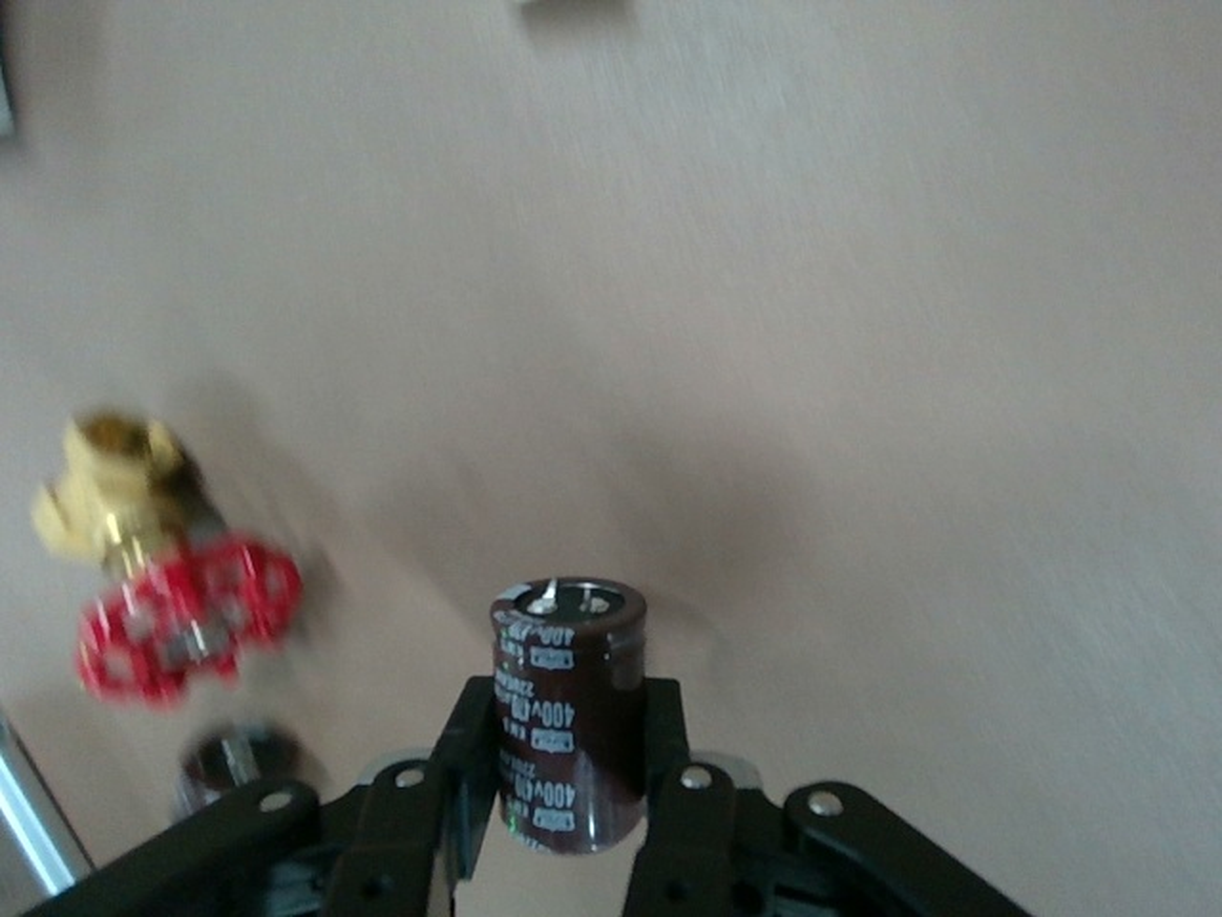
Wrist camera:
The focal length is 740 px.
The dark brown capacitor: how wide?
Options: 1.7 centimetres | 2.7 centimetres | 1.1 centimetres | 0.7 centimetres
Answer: 2.7 centimetres
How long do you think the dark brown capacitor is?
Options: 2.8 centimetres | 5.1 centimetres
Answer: 5.1 centimetres
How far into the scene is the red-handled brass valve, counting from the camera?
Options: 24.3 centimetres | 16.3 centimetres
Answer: 16.3 centimetres
